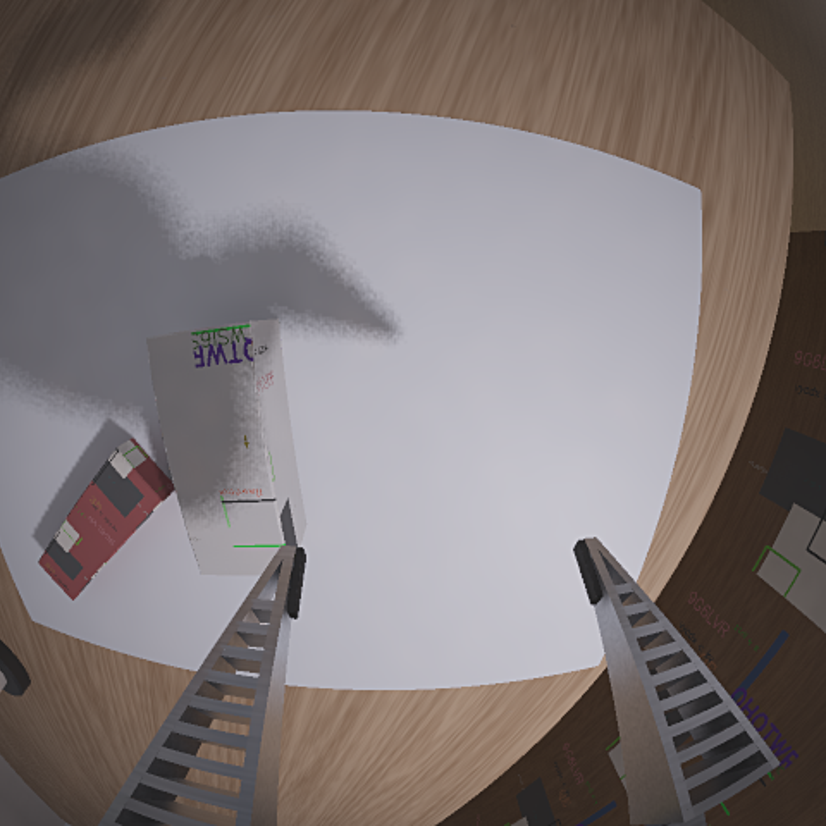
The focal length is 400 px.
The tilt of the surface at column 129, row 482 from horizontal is 1°.
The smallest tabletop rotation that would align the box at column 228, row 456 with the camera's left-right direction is 87°.
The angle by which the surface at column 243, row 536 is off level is 0°.
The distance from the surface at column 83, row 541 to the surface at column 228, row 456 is 5 inches.
